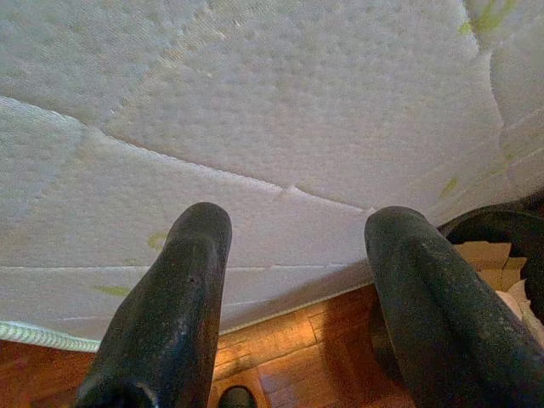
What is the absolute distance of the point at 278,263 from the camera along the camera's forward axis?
0.333 metres

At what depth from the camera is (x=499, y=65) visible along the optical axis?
162 mm

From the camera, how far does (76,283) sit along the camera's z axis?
223 millimetres

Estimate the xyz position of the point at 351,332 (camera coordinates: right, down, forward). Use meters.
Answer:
(0.149, 0.249, 0.669)

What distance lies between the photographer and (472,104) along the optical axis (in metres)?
0.184

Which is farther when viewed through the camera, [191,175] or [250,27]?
[191,175]

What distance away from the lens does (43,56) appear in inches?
3.65

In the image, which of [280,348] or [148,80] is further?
[280,348]

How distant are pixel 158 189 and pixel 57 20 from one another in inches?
3.28

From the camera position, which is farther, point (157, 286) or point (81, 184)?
point (81, 184)

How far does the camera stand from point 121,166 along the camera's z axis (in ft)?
0.451

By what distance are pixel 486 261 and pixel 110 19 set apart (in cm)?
60.2

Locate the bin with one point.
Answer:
(489, 230)

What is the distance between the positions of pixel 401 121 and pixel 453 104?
30mm

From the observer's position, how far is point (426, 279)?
68 mm

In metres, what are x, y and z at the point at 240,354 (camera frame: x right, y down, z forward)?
(-0.063, 0.275, 0.633)

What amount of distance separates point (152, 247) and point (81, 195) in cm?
7.2

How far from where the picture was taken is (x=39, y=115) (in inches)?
4.21
